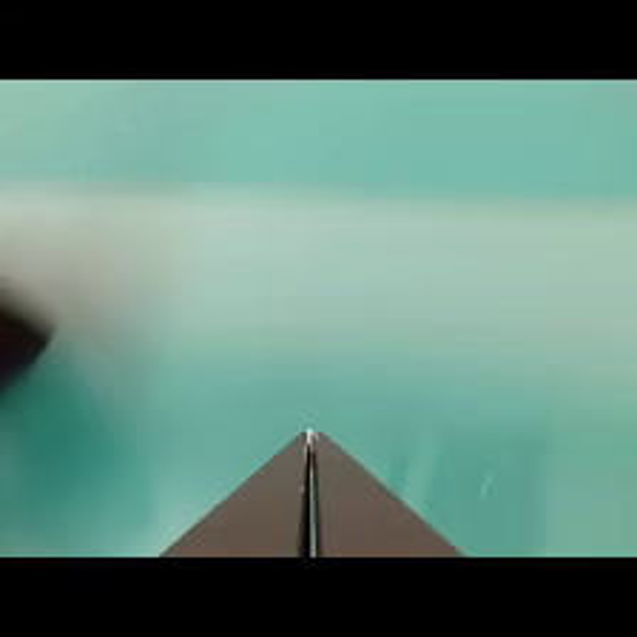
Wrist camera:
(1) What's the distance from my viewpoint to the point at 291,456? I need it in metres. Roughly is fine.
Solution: 0.15
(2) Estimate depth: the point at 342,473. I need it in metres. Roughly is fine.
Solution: 0.14
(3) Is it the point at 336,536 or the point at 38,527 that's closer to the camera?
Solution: point at 336,536
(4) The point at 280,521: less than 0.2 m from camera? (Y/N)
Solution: Y.
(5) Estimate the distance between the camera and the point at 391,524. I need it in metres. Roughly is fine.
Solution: 0.11
